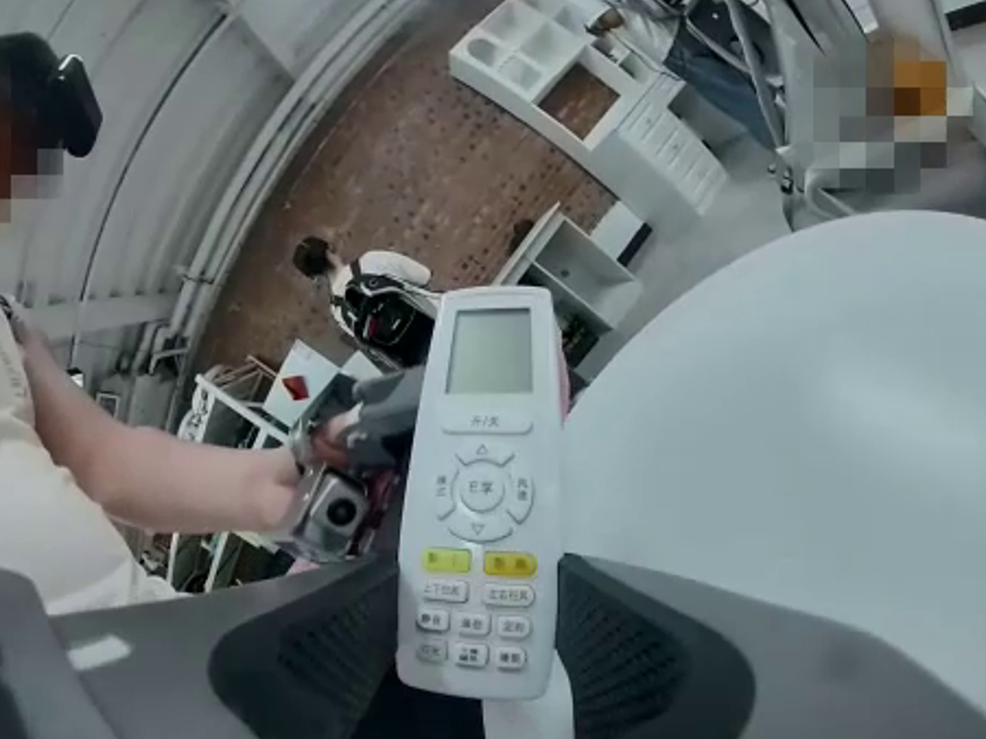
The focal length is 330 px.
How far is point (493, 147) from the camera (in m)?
2.040
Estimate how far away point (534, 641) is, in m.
0.084
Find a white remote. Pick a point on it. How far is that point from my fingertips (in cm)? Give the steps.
Where the fingertips would meet: pixel (462, 549), depth ~ 10.7 cm
White remote: pixel (482, 519), depth ~ 9.6 cm
Ahead = object depth - fingertip depth = 9.6 - 10.7 = -1.1 cm
Right of the fingertips ~ 0.7 cm
Down from the fingertips ~ -1.5 cm
Total distance = sqrt(ahead**2 + right**2 + down**2) = sqrt((-1.1)**2 + 0.7**2 + (-1.5)**2) = 2.0 cm
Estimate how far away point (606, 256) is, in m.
1.846
